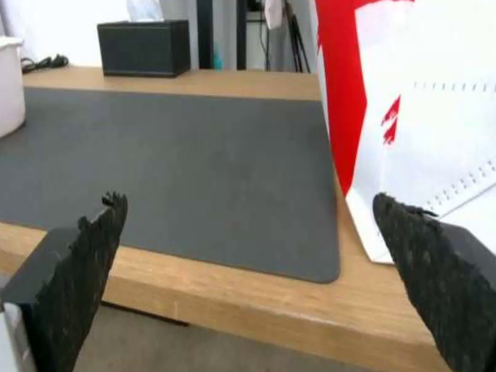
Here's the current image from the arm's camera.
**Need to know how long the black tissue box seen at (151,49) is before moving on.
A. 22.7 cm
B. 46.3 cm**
A

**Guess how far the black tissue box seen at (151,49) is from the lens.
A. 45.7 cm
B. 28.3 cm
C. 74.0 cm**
C

